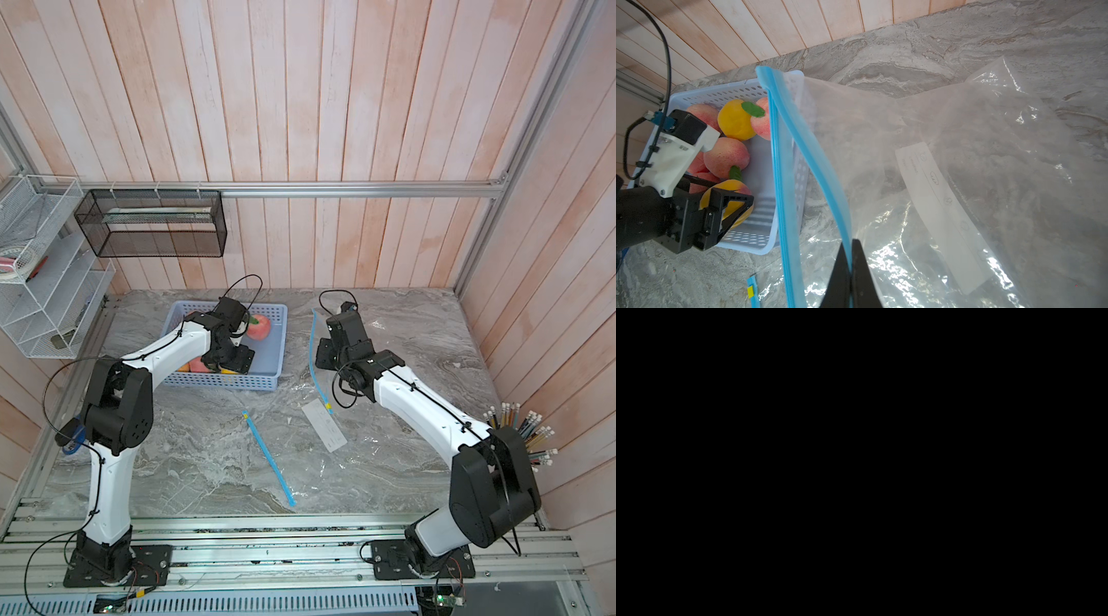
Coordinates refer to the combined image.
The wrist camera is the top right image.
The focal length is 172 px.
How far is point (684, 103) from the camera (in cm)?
38.9
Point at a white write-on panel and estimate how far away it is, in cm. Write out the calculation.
Location: (935, 208)
Endpoints: (925, 226), (961, 205)
Apparent size = √((961 - 925)² + (226 - 205)²) = 42 px
Actual size ≈ 5.6 cm
Depth = focal length × actual size / apparent size = 172 × 5.6 / 42 = 22.9 cm
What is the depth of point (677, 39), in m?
0.428
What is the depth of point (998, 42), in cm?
29.5
